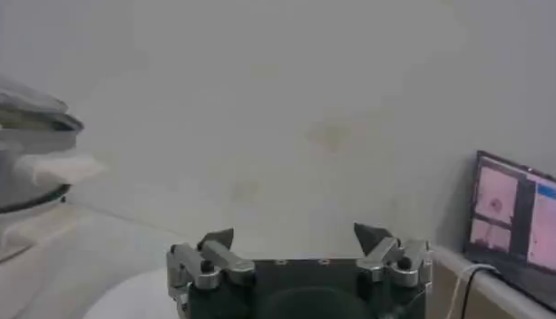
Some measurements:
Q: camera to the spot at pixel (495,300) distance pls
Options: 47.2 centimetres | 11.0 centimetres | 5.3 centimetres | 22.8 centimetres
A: 47.2 centimetres
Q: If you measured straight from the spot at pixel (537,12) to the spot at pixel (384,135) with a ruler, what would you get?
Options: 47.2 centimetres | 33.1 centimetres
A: 47.2 centimetres
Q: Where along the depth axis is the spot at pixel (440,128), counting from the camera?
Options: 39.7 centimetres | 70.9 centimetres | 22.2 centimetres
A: 70.9 centimetres
